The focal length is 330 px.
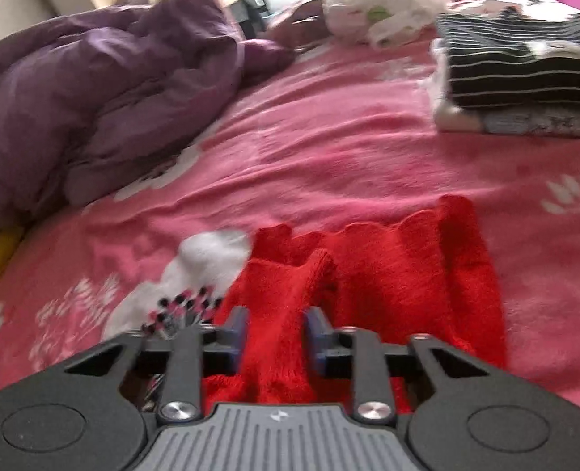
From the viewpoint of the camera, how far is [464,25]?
25.4 centimetres

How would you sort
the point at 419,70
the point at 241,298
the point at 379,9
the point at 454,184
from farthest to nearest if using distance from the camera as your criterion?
the point at 379,9, the point at 419,70, the point at 454,184, the point at 241,298

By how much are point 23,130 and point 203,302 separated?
21.23 inches

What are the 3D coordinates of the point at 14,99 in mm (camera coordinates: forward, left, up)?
(442, 536, 269)

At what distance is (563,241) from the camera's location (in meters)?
0.149

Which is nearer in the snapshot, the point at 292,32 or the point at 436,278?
the point at 436,278

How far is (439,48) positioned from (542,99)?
0.169 metres

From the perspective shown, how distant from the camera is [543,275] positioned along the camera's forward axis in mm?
145

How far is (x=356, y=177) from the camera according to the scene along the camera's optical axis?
267mm

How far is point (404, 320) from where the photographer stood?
0.153 metres

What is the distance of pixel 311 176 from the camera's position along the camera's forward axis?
0.963 ft

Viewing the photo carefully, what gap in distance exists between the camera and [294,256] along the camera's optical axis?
0.226 m

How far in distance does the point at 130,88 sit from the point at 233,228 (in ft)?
1.357

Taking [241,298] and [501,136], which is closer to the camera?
[241,298]

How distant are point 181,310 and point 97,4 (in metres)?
1.910

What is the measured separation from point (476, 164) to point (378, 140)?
0.317ft

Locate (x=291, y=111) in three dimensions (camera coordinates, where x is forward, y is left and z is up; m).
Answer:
(0.424, -0.003, 0.165)

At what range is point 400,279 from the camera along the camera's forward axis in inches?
6.59

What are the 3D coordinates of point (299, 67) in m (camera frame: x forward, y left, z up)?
(0.577, -0.020, 0.319)

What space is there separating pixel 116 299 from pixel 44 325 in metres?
0.160

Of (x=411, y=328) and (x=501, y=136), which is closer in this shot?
(x=411, y=328)

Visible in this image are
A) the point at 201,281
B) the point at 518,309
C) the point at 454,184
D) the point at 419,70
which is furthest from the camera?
the point at 419,70

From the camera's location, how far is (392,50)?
446 millimetres
